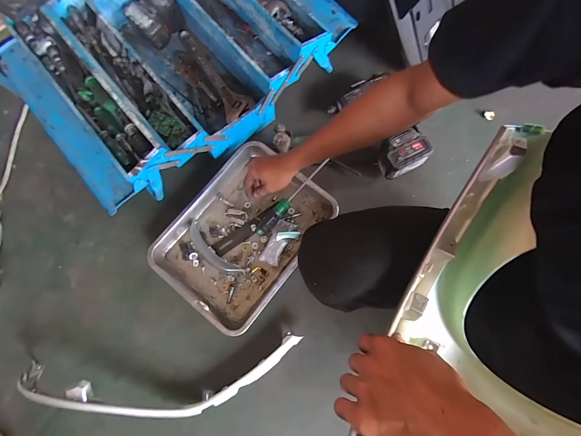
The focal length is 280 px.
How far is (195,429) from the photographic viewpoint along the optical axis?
598 mm

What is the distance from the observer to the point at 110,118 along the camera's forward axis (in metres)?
0.612

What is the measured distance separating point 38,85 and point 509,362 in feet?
3.388

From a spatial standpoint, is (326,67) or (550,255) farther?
(326,67)

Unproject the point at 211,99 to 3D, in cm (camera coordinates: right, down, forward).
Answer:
(-21.2, -31.8, 76.2)

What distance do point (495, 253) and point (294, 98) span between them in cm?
60.2

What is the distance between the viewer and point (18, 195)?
2.317 feet

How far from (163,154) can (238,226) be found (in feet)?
0.779

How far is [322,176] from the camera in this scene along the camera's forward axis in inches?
28.29

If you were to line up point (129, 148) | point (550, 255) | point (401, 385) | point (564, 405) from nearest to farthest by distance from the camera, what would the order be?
point (401, 385)
point (550, 255)
point (564, 405)
point (129, 148)

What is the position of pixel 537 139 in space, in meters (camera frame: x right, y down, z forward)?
(0.315, -0.100, 0.363)

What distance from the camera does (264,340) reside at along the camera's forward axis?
0.641m

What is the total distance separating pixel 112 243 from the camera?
2.287 feet

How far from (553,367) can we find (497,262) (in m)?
0.167

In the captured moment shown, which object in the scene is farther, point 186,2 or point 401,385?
point 186,2

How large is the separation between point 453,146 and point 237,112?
583 mm

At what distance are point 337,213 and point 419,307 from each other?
0.355 meters

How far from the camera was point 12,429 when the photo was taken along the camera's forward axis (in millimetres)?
601

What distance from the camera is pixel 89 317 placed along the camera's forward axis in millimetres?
665

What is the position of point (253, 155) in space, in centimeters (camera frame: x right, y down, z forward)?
(-9.4, -16.0, 72.7)

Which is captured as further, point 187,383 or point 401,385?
point 187,383

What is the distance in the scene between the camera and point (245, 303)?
26.34 inches

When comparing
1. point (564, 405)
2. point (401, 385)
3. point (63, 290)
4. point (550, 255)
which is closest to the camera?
point (401, 385)
